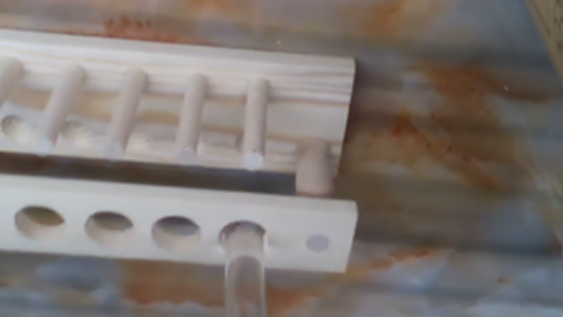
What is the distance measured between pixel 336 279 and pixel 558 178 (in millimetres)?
138

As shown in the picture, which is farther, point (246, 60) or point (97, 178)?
point (97, 178)

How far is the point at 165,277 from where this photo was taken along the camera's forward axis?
1.473 feet

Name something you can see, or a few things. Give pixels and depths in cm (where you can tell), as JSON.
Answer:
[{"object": "test tube", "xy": [241, 307]}, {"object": "wooden rack", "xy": [70, 218], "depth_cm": 31.4}]

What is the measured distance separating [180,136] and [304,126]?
81 millimetres

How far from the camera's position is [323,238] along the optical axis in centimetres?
32.1

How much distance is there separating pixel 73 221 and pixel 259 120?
0.297 feet

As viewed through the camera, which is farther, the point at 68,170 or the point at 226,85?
the point at 68,170

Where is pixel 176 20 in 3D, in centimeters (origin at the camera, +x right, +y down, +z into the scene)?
(-4.9, -6.4, 35.2)

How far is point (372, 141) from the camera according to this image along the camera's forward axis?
0.392 m

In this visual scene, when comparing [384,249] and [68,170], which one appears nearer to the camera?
[68,170]

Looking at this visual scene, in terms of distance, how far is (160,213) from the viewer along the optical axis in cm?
31.3

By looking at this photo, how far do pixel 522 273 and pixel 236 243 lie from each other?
214 millimetres

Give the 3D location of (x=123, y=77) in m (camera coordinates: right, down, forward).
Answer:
(-0.075, -0.038, 0.354)

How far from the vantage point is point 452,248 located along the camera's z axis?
43.5cm

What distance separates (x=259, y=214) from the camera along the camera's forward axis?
314 mm

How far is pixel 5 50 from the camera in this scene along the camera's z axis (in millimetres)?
347

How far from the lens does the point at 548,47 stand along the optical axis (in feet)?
0.851
